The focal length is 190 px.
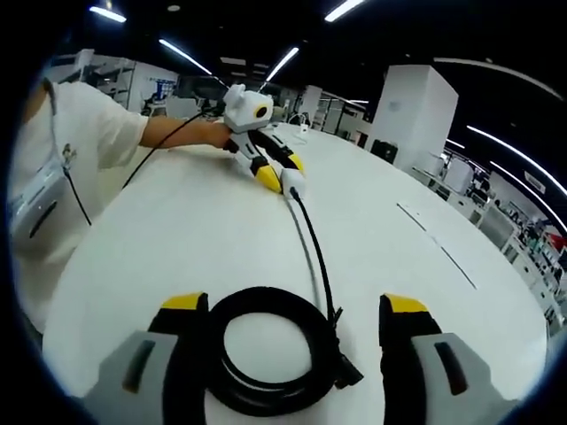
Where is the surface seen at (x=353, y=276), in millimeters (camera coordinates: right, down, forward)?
(64, 64, 182)

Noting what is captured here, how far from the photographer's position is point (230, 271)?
0.152m

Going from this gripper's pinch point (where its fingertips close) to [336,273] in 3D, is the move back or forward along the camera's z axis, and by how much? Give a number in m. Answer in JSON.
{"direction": "forward", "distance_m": 0.055}

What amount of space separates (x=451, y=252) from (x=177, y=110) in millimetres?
1753

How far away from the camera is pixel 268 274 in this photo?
0.531ft

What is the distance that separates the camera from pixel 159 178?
256 millimetres

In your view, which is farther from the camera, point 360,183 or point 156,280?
point 360,183

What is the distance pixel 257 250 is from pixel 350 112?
21.685 feet

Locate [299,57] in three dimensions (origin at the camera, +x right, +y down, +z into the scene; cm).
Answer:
(15.1, -424.1, 364.9)

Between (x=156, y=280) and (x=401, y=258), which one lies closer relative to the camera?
(x=156, y=280)

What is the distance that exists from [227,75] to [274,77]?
64.00 inches

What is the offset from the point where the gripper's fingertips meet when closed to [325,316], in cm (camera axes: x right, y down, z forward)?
(1.5, 2.6, 0.7)

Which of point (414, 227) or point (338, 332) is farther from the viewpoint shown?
point (414, 227)

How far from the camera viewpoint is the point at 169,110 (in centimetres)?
101.9

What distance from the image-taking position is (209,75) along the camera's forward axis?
14.508 feet

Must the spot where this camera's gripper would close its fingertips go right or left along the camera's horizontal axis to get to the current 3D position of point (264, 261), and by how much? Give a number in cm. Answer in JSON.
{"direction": "left", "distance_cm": 3.9}

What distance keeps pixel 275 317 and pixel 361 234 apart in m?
0.185

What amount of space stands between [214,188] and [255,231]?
0.117 meters

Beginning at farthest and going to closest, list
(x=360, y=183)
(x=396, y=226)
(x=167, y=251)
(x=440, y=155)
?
(x=440, y=155) > (x=360, y=183) > (x=396, y=226) > (x=167, y=251)

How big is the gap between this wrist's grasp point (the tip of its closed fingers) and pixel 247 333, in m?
0.053

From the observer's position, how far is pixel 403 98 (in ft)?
7.515

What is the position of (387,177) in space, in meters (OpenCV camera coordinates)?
(0.381, -0.156, 0.679)

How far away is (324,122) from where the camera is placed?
5866mm

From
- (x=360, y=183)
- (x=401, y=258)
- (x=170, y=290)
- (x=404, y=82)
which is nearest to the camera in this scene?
(x=170, y=290)

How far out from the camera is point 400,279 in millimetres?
193

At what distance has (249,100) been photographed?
25.6 centimetres

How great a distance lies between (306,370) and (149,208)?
0.795 ft
